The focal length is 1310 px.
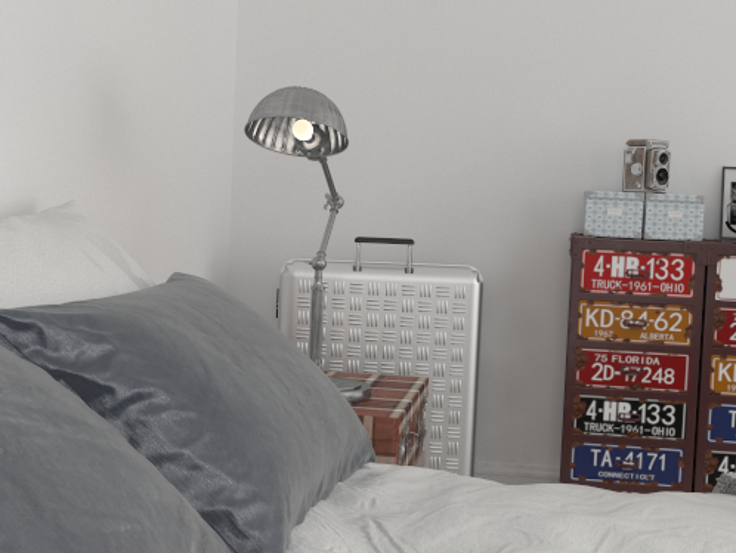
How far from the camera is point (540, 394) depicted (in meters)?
4.05

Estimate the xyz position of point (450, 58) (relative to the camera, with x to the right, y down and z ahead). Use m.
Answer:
(0.25, -0.67, 4.03)

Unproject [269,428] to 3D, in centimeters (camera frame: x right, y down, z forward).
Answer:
(-13, 20, 175)

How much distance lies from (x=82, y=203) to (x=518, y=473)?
1.80 m

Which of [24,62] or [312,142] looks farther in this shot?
[312,142]

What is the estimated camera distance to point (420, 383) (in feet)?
10.9

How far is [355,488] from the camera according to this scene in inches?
83.0

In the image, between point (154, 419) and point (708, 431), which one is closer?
point (154, 419)

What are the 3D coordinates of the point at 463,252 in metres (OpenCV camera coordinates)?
(0.30, -0.08, 4.06)

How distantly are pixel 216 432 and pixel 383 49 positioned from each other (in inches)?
101

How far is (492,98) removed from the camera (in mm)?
4023

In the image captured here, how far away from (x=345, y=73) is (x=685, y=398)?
1.43 m

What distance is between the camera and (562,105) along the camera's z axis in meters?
3.99

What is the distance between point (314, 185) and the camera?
13.5ft

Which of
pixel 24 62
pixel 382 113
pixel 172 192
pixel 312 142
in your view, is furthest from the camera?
pixel 382 113

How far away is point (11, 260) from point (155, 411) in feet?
1.16

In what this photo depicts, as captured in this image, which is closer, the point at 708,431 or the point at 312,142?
the point at 312,142

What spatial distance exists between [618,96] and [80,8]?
1810 mm

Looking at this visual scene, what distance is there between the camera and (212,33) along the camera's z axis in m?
3.83

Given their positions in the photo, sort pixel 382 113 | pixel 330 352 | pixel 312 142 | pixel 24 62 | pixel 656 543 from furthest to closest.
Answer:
pixel 382 113 → pixel 330 352 → pixel 312 142 → pixel 24 62 → pixel 656 543

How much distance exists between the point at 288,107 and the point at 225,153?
136cm

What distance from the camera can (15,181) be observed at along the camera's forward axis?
8.19ft

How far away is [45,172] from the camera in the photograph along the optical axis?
2.64 meters
